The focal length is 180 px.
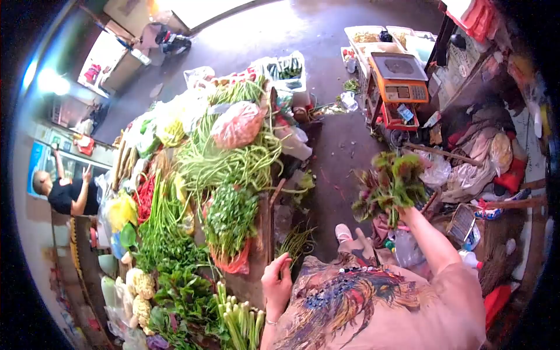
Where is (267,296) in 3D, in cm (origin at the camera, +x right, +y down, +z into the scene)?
(-4.7, 29.0, 35.9)

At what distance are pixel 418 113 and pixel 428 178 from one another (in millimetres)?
457

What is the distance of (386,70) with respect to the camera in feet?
2.462

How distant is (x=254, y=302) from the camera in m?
0.563

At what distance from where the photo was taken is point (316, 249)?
1251 millimetres

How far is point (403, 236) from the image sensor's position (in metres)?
0.928

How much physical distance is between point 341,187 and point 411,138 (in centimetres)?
66.4

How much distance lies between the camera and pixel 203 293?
573 millimetres

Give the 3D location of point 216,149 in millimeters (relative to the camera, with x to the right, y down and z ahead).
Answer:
(-330, -123, 789)

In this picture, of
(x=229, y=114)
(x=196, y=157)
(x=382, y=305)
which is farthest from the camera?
(x=196, y=157)

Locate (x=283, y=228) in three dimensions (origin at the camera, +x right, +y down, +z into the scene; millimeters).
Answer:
(-24, 378, 1250)

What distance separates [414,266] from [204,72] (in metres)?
2.951

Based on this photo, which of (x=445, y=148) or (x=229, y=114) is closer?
(x=229, y=114)

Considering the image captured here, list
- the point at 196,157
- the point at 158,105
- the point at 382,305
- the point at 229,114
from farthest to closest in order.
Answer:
the point at 158,105, the point at 196,157, the point at 229,114, the point at 382,305

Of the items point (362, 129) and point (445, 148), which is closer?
point (445, 148)

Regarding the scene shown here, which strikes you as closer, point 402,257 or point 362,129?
point 402,257

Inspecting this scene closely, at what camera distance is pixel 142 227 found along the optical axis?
757mm

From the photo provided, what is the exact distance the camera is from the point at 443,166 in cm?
78.4

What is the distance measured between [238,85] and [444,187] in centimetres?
137.9

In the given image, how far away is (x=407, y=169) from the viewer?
46.6cm

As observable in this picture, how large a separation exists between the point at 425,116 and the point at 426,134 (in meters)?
0.132

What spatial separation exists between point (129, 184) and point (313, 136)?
1.457 meters

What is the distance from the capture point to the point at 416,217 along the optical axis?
1.308 ft
